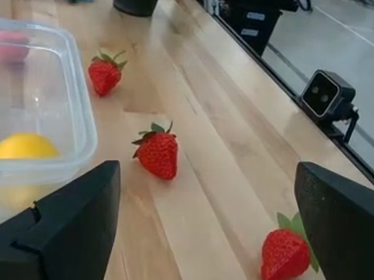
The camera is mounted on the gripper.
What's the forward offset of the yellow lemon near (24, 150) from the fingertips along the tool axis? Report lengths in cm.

Approx. 10.6 cm

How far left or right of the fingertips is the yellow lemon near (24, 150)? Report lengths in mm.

Left: 103 mm

